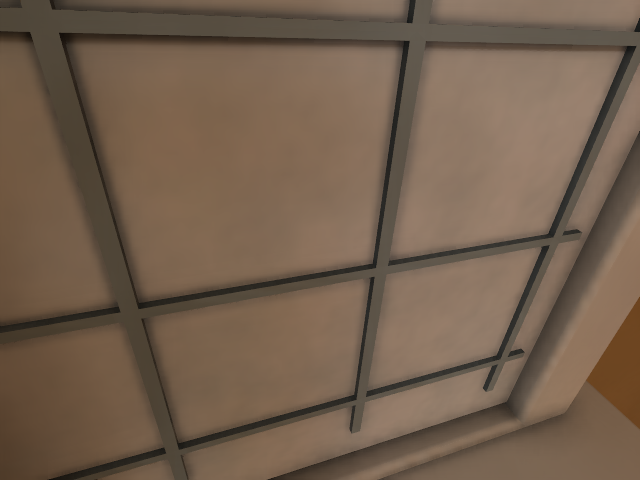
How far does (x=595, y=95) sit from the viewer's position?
271 mm

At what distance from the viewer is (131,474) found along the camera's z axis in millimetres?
324

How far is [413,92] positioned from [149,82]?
0.142 m

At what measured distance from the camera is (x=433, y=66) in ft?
0.721

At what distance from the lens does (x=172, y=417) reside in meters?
0.304

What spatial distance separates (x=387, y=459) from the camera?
0.429 metres

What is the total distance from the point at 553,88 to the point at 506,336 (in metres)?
0.258

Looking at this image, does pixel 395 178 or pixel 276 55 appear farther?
pixel 395 178

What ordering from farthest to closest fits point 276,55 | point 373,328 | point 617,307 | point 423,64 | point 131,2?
point 617,307 → point 373,328 → point 423,64 → point 276,55 → point 131,2

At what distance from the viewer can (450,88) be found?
0.231 metres

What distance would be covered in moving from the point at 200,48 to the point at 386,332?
0.263 m

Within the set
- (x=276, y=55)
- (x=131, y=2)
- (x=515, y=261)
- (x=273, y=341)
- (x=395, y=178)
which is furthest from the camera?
(x=515, y=261)

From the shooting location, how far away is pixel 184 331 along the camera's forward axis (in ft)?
0.860

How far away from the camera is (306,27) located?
0.597 ft

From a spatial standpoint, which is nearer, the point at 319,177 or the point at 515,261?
the point at 319,177

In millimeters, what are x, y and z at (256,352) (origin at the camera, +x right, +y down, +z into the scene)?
(-50, 89, 296)

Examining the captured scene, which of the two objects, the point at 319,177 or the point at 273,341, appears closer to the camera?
the point at 319,177

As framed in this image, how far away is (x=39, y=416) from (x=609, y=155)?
0.479 m

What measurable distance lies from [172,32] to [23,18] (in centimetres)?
5.5

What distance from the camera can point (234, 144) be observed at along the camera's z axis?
20.6cm

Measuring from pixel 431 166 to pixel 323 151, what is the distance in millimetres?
81

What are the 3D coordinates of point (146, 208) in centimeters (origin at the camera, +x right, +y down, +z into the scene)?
(-9.7, -1.8, 20.9)

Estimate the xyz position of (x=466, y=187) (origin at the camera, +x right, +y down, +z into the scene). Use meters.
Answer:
(0.109, -0.039, 0.277)
